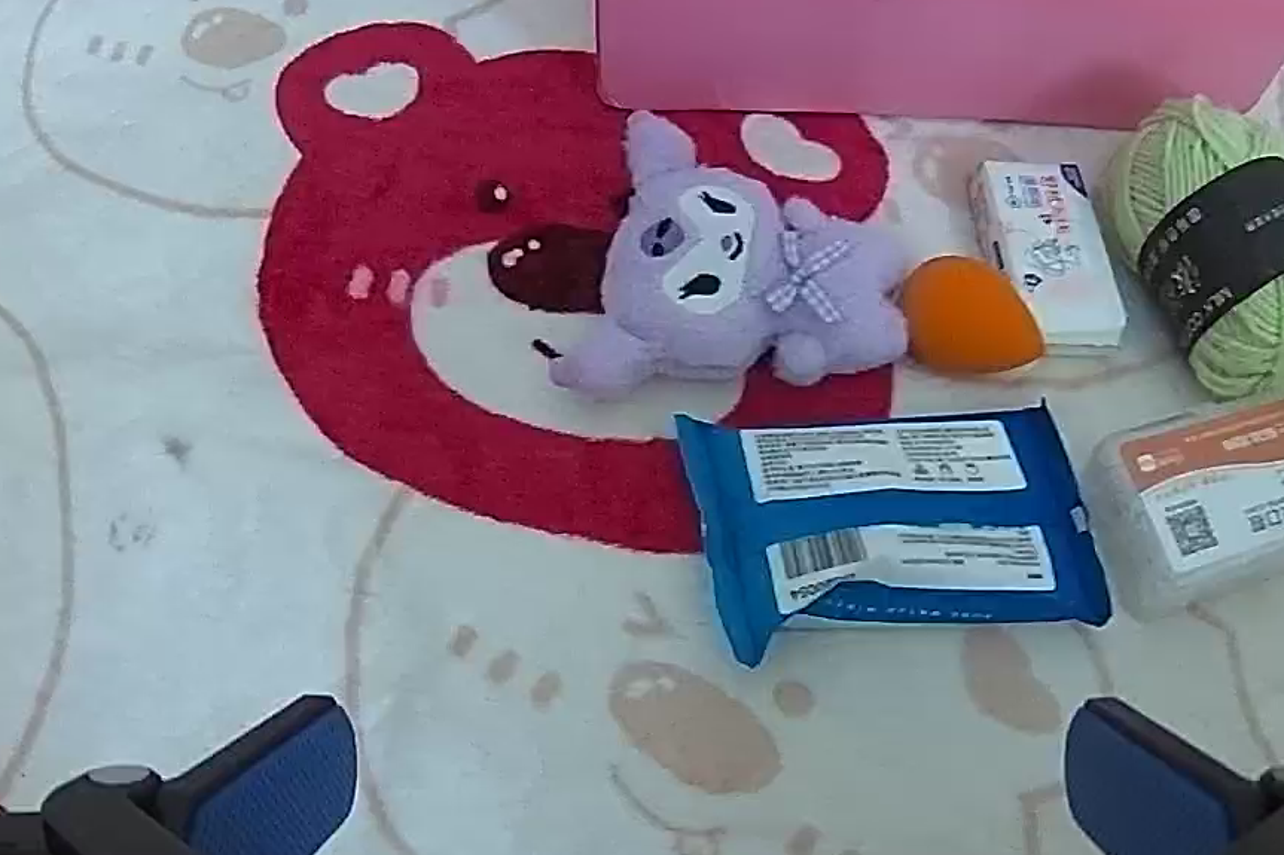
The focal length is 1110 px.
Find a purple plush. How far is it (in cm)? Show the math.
Location: (717, 280)
Endpoints: (609, 251), (906, 343)
Apparent size = √((906 − 609)² + (343 − 251)²) = 311 px
Actual size ≈ 10.4 cm
Depth = focal length × actual size ÷ apparent size = 1110 × 10.4 ÷ 311 = 37.1 cm
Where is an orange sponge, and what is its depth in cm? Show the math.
Location: (966, 313)
Endpoints: (959, 255), (982, 373)
Apparent size = √((982 − 959)² + (373 − 255)²) = 120 px
Actual size ≈ 4.2 cm
Depth = focal length × actual size ÷ apparent size = 1110 × 4.2 ÷ 120 = 38.9 cm
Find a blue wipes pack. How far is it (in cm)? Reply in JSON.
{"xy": [899, 521], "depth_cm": 33.0}
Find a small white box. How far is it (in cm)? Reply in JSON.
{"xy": [1031, 213], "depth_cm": 40.0}
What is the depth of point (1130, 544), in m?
0.342
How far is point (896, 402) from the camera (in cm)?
38.3
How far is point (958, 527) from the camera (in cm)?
33.3
